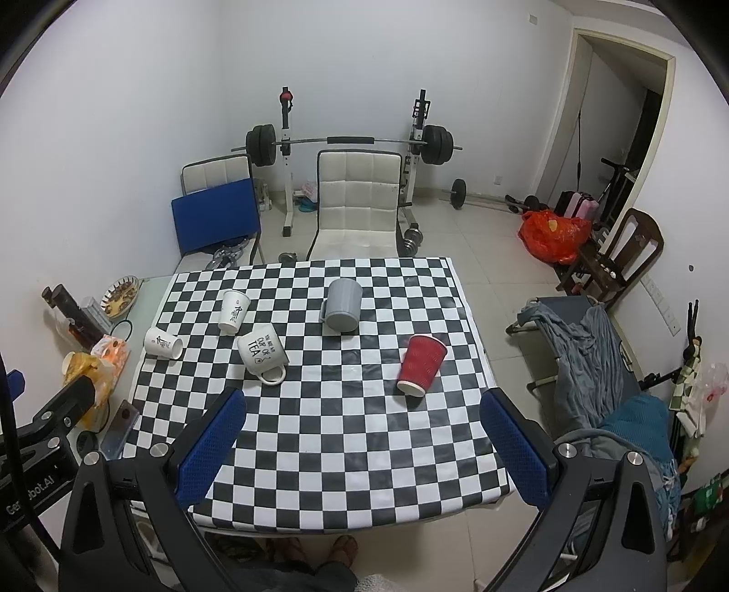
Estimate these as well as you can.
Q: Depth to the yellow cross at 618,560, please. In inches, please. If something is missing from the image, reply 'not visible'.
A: not visible
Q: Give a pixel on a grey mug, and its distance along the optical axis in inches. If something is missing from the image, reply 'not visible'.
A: 342,303, 25 inches
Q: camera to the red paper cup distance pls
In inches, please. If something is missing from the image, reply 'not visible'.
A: Roughly 22 inches.
